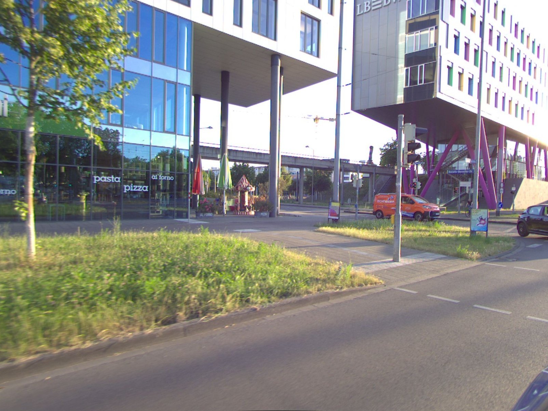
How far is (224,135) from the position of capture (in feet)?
86.6

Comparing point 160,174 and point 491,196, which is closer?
point 160,174

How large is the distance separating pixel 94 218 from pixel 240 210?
36.5ft

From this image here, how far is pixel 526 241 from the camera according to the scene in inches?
497

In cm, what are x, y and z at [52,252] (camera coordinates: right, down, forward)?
(-433, 89, 672)

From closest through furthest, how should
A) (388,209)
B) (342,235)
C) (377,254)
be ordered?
1. (377,254)
2. (342,235)
3. (388,209)

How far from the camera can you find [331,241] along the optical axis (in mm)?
10469

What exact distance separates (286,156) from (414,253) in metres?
42.7

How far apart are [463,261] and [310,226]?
838cm

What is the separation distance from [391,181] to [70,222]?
2634 inches

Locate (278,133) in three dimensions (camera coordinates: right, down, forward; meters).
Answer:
(0.33, -5.16, 25.12)

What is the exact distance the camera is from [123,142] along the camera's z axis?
1700 centimetres

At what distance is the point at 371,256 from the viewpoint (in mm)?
8484

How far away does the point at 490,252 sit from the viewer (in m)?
9.67

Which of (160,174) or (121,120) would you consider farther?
(160,174)

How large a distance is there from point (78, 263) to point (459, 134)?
5852cm

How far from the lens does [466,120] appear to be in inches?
1852

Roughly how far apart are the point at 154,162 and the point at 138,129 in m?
4.77

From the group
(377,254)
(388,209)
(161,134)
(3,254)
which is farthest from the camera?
(388,209)

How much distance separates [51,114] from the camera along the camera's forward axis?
20.6 ft

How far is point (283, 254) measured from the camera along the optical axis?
7.63 metres

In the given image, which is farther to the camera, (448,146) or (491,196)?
(448,146)

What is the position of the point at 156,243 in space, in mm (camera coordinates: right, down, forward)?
(-2709, 841, 7924)
